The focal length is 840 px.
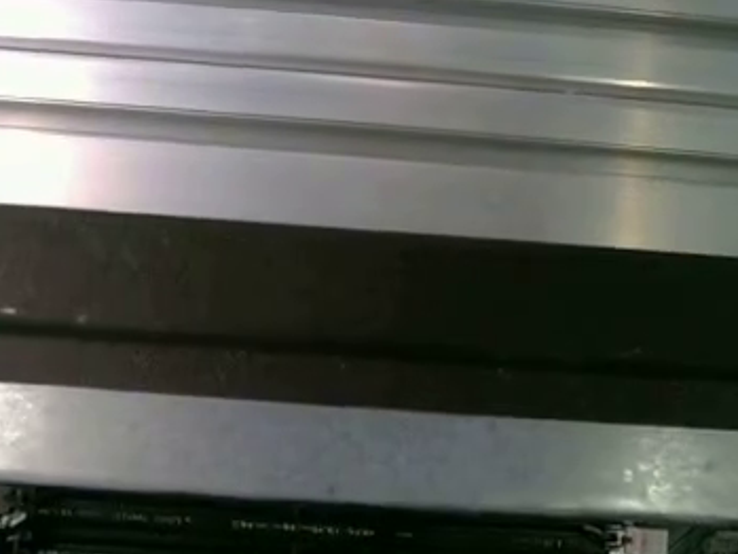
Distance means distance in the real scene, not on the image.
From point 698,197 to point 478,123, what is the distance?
66 millimetres

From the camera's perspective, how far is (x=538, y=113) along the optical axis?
242 millimetres

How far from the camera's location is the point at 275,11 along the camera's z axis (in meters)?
0.236

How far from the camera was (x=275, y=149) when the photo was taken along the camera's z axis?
237mm

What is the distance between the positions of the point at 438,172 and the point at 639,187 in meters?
0.058

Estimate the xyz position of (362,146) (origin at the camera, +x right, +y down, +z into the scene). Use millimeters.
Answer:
(-2, -37, 239)

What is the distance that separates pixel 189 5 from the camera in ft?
0.769

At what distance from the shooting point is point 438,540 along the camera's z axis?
0.198 meters

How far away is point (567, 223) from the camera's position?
0.783 feet

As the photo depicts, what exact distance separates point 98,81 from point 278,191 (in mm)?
59

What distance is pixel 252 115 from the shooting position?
9.31 inches

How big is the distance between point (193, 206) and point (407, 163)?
6.1 cm

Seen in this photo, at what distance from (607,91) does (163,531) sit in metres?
0.170

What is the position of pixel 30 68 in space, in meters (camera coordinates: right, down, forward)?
(-0.095, -0.058, 0.232)

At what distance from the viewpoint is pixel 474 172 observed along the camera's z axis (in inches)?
9.46

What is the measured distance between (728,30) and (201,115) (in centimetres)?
15.3

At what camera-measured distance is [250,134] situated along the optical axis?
0.237 m

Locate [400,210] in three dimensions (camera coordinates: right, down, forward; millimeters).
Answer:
(9, -19, 237)
